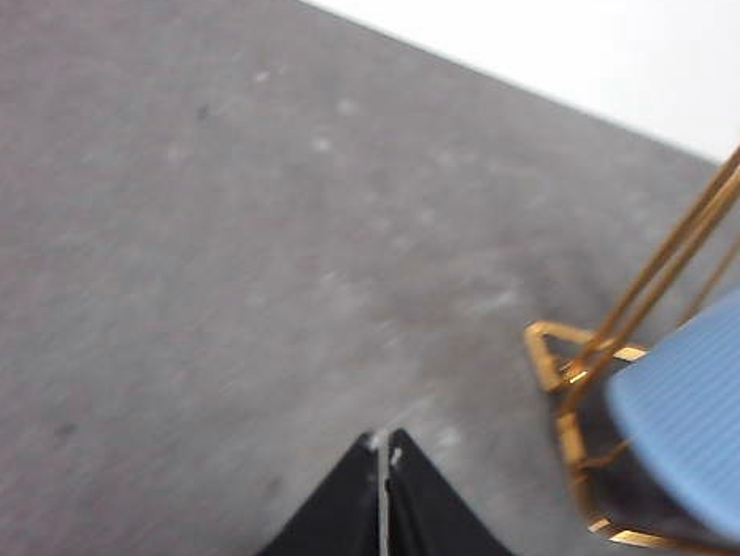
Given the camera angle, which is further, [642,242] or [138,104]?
[642,242]

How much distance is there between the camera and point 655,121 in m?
0.76

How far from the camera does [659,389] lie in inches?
11.00

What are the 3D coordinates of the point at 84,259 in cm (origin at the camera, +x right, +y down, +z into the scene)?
(-12.2, -0.8, 31.2)

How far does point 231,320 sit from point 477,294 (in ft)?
0.50

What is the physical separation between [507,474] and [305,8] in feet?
1.66

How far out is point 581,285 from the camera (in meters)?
0.47

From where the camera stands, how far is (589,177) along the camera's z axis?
0.62 metres

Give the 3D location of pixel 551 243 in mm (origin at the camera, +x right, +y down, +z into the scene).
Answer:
(125, -24, 495)

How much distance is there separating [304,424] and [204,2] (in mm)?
424

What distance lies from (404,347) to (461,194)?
0.18 metres

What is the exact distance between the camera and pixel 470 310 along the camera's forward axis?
1.294ft

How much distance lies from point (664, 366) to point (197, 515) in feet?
0.60

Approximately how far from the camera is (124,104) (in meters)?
0.42

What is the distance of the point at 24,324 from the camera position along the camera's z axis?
0.896 feet

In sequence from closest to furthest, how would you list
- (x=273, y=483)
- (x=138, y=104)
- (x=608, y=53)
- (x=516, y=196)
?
(x=273, y=483) → (x=138, y=104) → (x=516, y=196) → (x=608, y=53)

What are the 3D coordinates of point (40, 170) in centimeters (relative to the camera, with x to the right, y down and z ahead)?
(-15.6, -5.1, 34.6)

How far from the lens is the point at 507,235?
0.48m

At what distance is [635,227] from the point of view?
1.885 feet

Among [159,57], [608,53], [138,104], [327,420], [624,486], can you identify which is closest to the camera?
[327,420]

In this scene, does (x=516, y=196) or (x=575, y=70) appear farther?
(x=575, y=70)

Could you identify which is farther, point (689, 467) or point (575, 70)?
point (575, 70)

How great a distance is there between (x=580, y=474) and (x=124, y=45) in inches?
15.07
